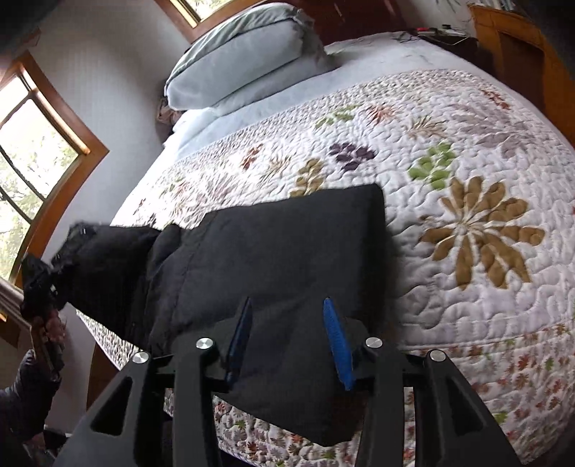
Estimate the camera's range to the spot at x=360, y=69. (in inches) Roughly is fine. Just the number.
21
Depth ordering question: the black pants @ x=273, y=258 in front of the pale blue pillow @ x=244, y=61 relative to the camera?
yes
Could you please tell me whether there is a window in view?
Yes, there is.
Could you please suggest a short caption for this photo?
Black garment on a bed
How far off is the spot at x=332, y=394 from whoever took this picture? (in inches) Roughly is fine. Just the number.
4
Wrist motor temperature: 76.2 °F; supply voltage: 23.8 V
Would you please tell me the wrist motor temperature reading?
The wrist motor temperature is 76.2 °F.
Is the distance from the camera to the spot at x=421, y=186 greater than the distance to the spot at x=334, y=383?
yes
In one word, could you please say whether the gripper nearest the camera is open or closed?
Open
